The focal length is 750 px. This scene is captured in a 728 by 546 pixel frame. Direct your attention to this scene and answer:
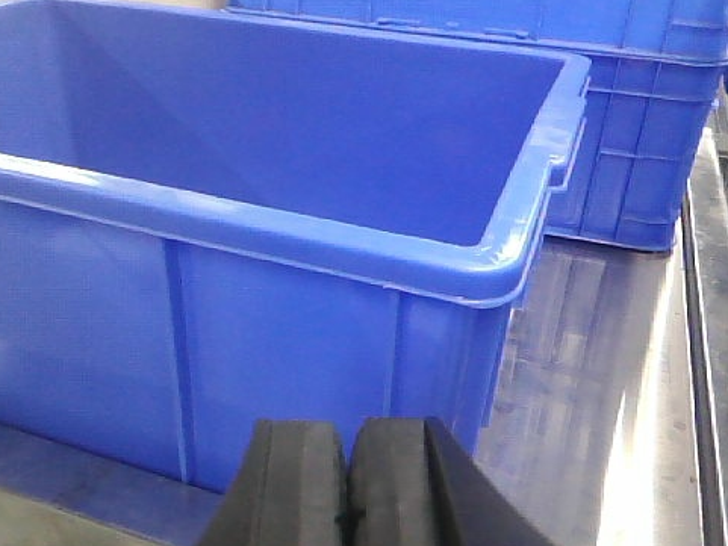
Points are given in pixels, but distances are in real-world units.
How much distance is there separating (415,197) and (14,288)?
0.34 metres

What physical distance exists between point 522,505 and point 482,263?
0.18m

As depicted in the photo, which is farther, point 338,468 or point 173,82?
point 173,82

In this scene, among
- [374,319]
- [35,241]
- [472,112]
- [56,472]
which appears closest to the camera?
[374,319]

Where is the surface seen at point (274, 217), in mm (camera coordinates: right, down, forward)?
(-34, -21, 284)

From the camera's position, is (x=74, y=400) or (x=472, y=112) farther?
(x=472, y=112)

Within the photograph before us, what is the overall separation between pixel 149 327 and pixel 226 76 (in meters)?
0.35

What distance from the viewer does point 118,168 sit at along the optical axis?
698mm

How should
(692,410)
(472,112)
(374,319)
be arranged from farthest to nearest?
(472,112), (692,410), (374,319)

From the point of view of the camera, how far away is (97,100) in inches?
26.67

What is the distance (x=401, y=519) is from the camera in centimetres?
9.2

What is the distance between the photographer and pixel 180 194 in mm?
293

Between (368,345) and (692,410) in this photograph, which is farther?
(692,410)

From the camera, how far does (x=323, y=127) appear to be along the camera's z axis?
0.62m

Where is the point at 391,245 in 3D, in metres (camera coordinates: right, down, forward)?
(0.010, -0.010, 0.270)

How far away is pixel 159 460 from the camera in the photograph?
36.9 centimetres

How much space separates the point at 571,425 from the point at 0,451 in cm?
31.1

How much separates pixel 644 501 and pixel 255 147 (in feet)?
1.36

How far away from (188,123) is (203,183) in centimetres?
5.5

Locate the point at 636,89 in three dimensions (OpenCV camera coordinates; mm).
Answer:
(211, -142, 591)

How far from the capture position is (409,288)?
10.57 inches

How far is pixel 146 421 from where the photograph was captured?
14.23 inches

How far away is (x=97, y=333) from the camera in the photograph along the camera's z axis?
13.63 inches
